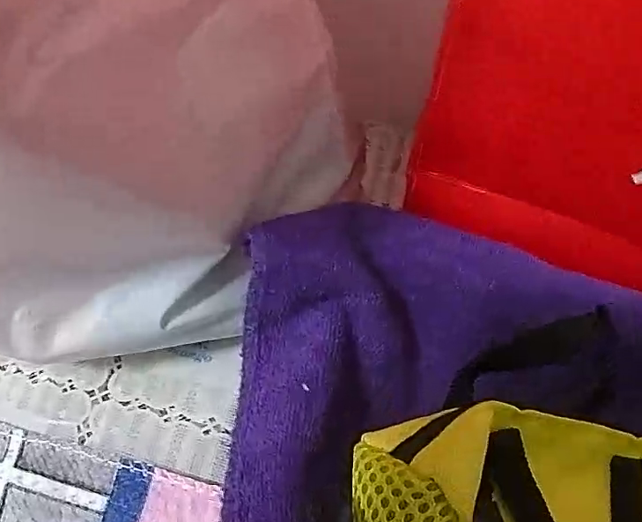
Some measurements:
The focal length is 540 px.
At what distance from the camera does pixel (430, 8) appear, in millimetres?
218 mm
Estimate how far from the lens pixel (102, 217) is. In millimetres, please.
116 mm
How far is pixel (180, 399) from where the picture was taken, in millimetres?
171 mm
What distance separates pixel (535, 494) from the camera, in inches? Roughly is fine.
4 in
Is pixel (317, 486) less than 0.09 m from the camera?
no
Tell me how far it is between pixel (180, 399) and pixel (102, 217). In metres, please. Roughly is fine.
0.08 m
